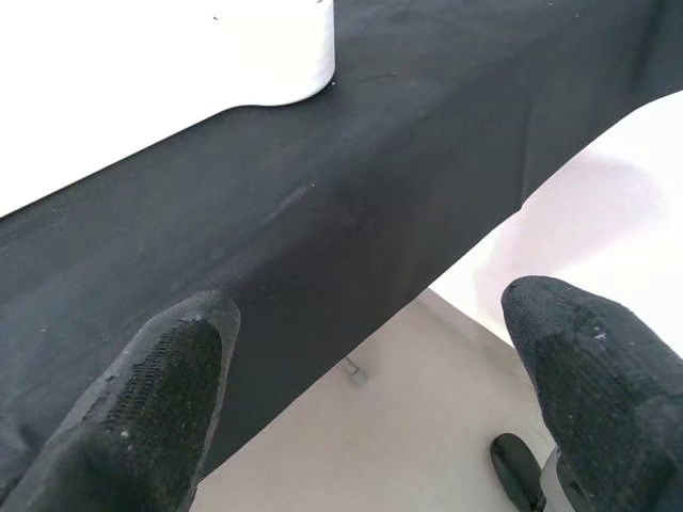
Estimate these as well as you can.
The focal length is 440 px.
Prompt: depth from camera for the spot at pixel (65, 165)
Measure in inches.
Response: 8.4

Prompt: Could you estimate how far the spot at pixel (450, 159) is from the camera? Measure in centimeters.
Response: 24.6

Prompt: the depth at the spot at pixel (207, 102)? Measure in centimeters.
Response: 24.3

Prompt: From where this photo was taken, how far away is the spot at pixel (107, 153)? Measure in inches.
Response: 8.7

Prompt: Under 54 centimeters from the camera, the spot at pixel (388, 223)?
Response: yes

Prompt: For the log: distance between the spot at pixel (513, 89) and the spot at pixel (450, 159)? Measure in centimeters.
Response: 6.6

